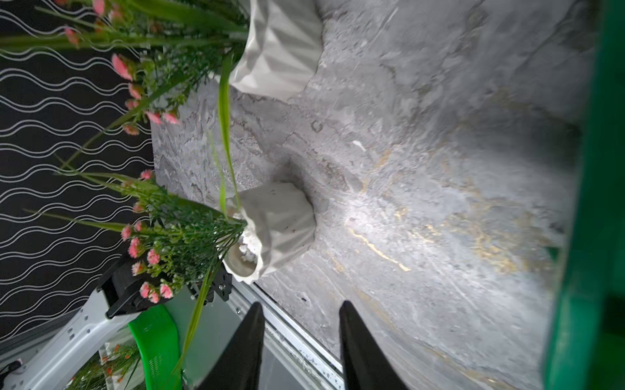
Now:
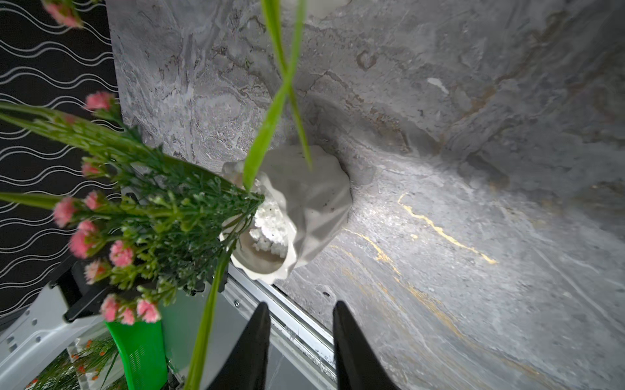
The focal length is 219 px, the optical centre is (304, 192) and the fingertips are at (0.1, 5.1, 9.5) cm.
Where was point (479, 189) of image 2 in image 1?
[391, 217]
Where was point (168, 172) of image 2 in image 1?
[180, 209]
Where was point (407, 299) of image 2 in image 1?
[358, 301]
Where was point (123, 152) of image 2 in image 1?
[155, 202]
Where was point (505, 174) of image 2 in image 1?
[404, 206]
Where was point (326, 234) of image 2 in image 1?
[289, 248]
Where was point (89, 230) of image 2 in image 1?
[137, 242]
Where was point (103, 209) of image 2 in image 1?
[144, 231]
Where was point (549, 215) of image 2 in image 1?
[432, 235]
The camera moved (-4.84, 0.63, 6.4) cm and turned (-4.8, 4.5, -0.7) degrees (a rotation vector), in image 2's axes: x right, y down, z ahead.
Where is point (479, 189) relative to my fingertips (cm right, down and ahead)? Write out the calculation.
Match in image 1: (391, 217)
Lens distortion: small
Without the rotation = (391, 217) rotated by (4.8, -4.5, 0.7) degrees = (371, 199)
Shift in x = 371 − 479 = -108 px
Pixels from centre = 371 − 304 = 67 px
Depth = (focal length × move right − pixels from centre × move ahead) / shift = (219 × (-4.84) − 67 × 6.4) / (-108) = (-1059.96 − 428.8) / (-108) = -1488.76 / (-108) = 13.8 cm
Right of the camera = (x − centre x) × depth / focal length = (479 − 304) × 13.8 / 219 = 11.0 cm
Down from the camera = (y − centre y) × depth / focal length = (189 − 192) × 13.8 / 219 = -0.2 cm
Offset = (right, down, depth) − fingertips = (11.0, -0.2, 13.8) − (0.1, 5.1, 9.5) = (10.9, -5.3, 4.3) cm
Between the fingers? no
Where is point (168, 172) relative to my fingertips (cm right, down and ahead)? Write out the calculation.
Match in image 1: (180, 209)
Lens distortion: small, but non-square pixels can throw off triangulation
Estimated depth ≈ 10.6 cm
Right of the camera = (x − centre x) × depth / focal length = (168 − 304) × 10.6 / 219 = -6.6 cm
Down from the camera = (y − centre y) × depth / focal length = (172 − 192) × 10.6 / 219 = -1.0 cm
Offset = (right, down, depth) − fingertips = (-6.6, -1.0, 10.6) − (0.1, 5.1, 9.5) = (-6.7, -6.1, 1.1) cm
Between the fingers? no
